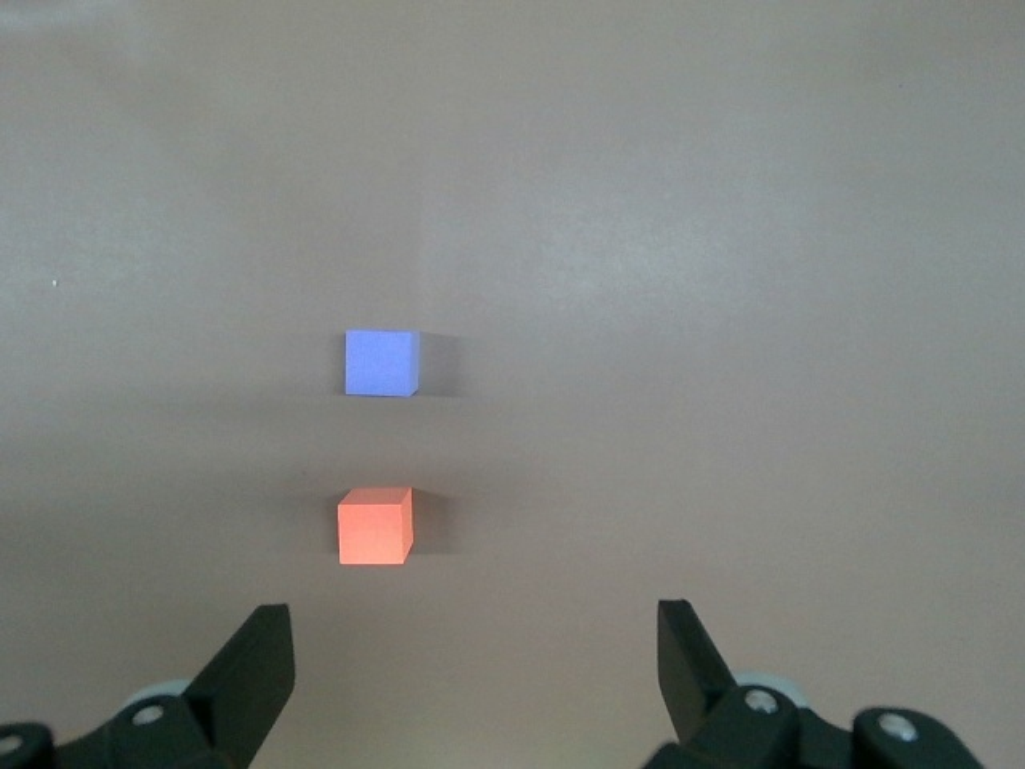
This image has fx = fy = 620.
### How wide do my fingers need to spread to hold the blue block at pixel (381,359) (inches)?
2.6

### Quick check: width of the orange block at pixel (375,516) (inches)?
2.8

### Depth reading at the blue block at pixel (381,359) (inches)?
22.7

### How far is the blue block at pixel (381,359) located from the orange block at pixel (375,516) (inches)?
6.0

